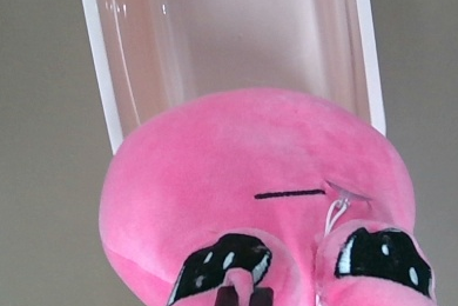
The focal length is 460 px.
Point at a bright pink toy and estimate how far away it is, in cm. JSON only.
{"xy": [244, 188], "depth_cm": 21.3}
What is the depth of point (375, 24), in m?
0.518
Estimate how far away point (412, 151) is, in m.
0.537
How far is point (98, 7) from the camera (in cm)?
38.1
